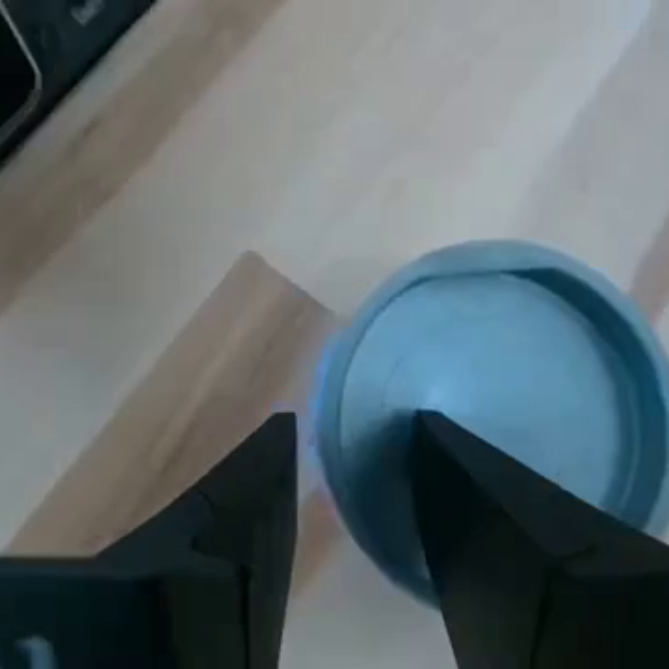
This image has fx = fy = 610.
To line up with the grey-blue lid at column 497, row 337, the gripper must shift right.
